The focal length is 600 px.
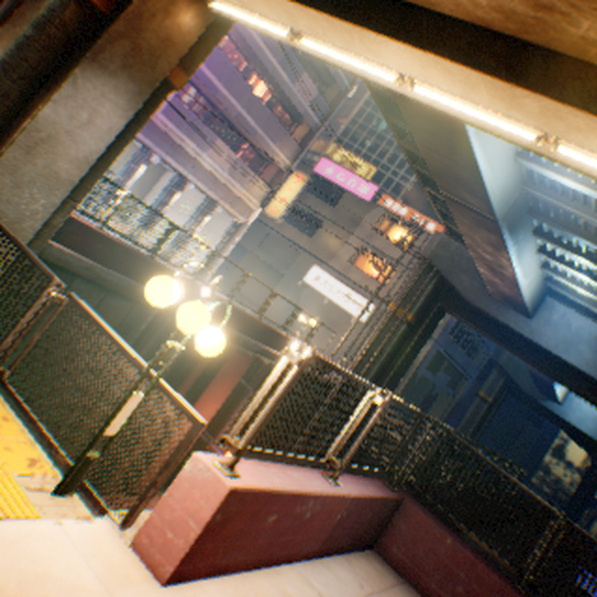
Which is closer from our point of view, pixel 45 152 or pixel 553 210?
pixel 45 152

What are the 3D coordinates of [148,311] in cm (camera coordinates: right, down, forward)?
(-446, 24, 1921)

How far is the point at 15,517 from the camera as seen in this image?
5.00 metres

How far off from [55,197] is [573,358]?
69.6 ft

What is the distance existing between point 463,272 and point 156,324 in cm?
1502

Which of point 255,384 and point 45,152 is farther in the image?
point 255,384

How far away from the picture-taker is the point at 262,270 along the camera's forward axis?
174ft

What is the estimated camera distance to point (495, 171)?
1492cm

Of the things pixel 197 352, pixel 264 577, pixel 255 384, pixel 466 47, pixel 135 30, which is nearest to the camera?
pixel 264 577

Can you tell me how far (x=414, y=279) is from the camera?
29144 mm

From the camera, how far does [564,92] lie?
6.60 m

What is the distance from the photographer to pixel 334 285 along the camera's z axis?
4425 centimetres

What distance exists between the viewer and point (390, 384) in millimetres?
30055

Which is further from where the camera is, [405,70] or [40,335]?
[405,70]

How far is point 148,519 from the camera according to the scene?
5668 millimetres

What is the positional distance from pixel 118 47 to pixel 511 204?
11622 mm

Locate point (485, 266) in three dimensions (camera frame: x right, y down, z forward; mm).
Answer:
(7419, -1334, 22897)

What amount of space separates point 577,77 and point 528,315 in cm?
2065

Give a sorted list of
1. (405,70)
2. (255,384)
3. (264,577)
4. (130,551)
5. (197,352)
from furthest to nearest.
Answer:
(255,384)
(197,352)
(405,70)
(264,577)
(130,551)

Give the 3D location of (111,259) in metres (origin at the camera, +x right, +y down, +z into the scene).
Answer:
(-5.11, -1.23, 17.40)

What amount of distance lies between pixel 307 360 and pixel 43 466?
252 cm

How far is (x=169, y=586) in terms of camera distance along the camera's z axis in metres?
5.48

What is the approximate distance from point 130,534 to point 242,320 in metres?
17.8
